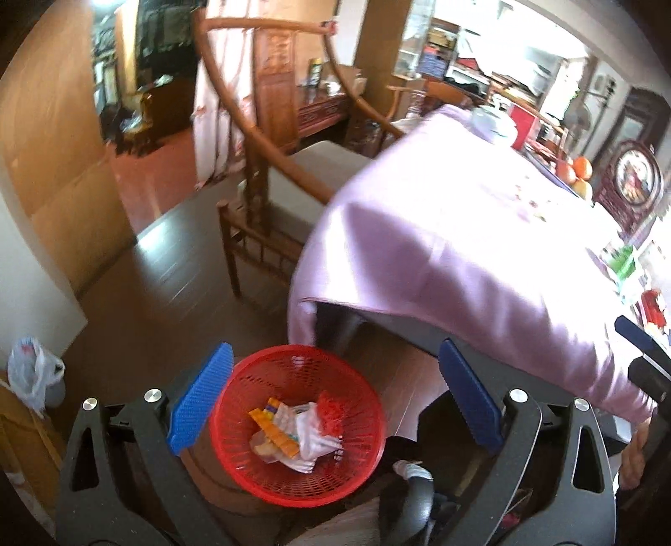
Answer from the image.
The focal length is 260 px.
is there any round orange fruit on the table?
yes, there's some orange fruit near the far side of the table.
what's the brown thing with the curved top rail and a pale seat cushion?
it's a wooden armchair.
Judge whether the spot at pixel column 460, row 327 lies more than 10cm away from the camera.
yes
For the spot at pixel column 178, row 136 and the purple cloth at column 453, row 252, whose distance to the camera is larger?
The farther one is the spot at pixel column 178, row 136.
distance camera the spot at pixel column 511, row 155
Around 50.4cm.
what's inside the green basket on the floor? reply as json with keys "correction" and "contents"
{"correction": "the basket on the floor is red, not green", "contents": "crumpled wrappers and other bits of trash"}
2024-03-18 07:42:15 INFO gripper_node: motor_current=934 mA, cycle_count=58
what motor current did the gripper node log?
the gripper node logged a motor current of 934 mA.
